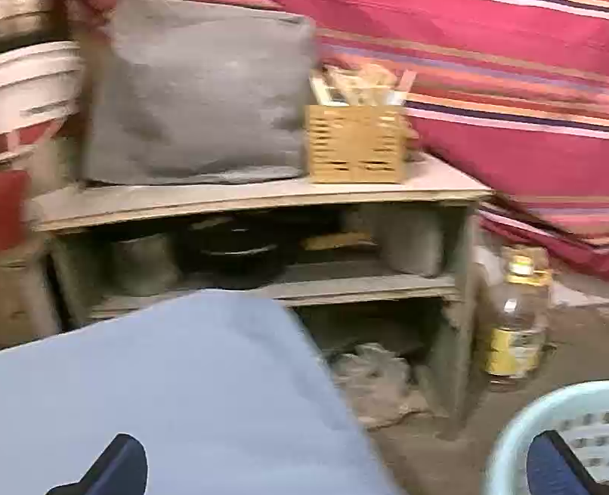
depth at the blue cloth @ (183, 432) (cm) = 33
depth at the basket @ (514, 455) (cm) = 26
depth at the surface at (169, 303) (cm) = 52
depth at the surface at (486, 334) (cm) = 108
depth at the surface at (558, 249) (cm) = 123
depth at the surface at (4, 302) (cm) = 64
